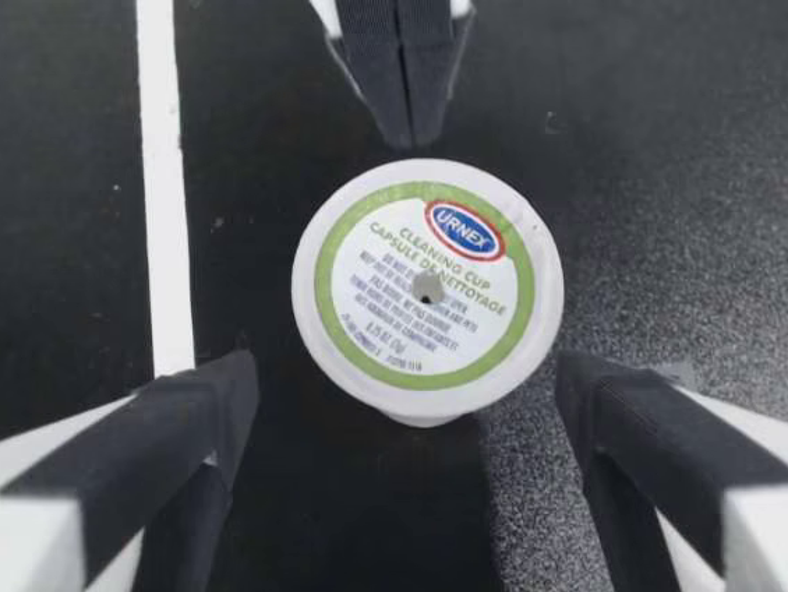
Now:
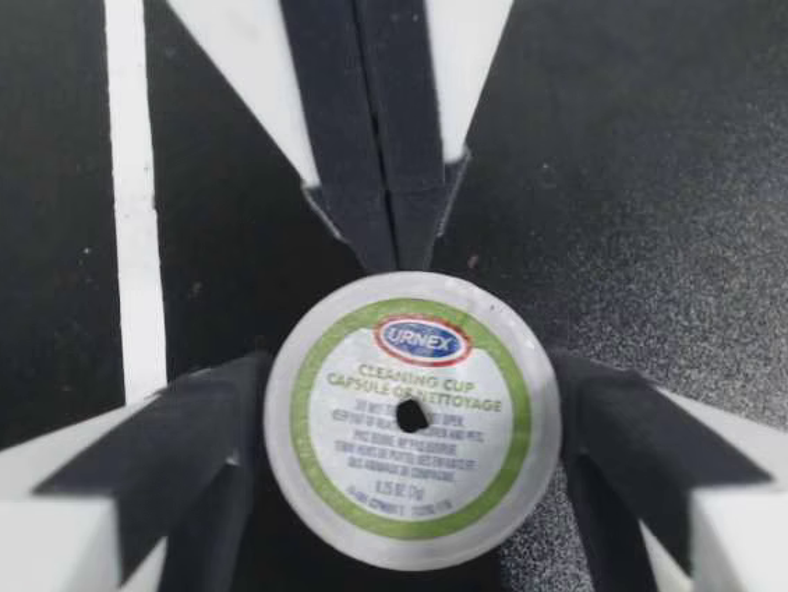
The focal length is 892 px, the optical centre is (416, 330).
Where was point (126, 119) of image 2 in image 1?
[153, 65]
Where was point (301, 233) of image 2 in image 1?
[318, 173]
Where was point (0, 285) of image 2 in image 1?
[34, 218]
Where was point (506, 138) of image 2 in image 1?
[513, 88]
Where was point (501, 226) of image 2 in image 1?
[507, 169]
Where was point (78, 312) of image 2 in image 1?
[108, 243]
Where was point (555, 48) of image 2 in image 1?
[560, 4]
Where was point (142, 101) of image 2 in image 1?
[169, 48]
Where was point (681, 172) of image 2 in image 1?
[678, 121]
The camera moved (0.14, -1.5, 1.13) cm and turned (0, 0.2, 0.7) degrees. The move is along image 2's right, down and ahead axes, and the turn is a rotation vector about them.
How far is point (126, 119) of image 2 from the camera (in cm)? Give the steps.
In image 1: (153, 65)
Lens distortion: small
With the camera's turn undone = (153, 65) rotated by (0, -0.2, -0.7) degrees = (146, 68)
Shift in y = 68 - 119 = -51 px
Pixels from centre = 68 - 330 = -262 px
Depth = (focal length * move down - pixels from centre * move ahead) / shift = (892 * (-1.5) - (-262) * 1.13) / (-51) = (-1338 - (-296.06)) / (-51) = -1041.94 / (-51) = 20.4 cm
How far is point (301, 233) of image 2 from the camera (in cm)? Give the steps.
In image 1: (318, 173)
Lens distortion: small
With the camera's turn undone = (318, 173) rotated by (0, -0.2, -0.7) degrees = (313, 174)
Shift in y = 174 - 233 = -59 px
Pixels from centre = 174 - 330 = -156 px
Depth = (focal length * move down - pixels from centre * move ahead) / shift = (892 * (-1.5) - (-156) * 1.13) / (-59) = (-1338 - (-176.28)) / (-59) = -1161.72 / (-59) = 19.7 cm
